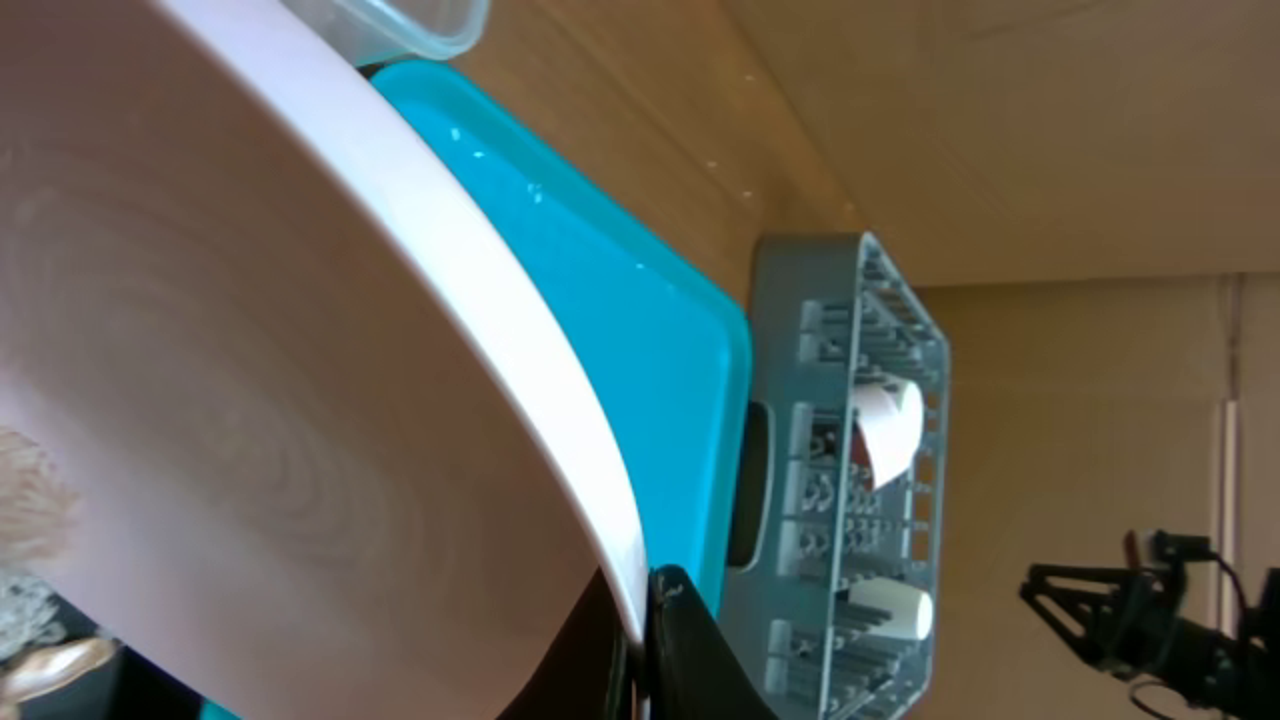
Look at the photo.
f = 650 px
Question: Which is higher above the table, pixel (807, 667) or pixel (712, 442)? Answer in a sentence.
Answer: It's pixel (807, 667).

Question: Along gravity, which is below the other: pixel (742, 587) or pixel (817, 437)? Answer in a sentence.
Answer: Pixel (742, 587) is lower.

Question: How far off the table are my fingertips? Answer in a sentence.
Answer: I'd estimate 21.2 cm.

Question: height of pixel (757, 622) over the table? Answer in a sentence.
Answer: It's 3.3 cm up.

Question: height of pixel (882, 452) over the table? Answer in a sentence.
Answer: Its height is 10.0 cm.

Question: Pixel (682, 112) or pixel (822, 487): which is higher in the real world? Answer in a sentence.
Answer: It's pixel (822, 487).

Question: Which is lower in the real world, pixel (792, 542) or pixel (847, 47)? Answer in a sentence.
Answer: It's pixel (792, 542).

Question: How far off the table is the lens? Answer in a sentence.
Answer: It's 26.6 cm up.

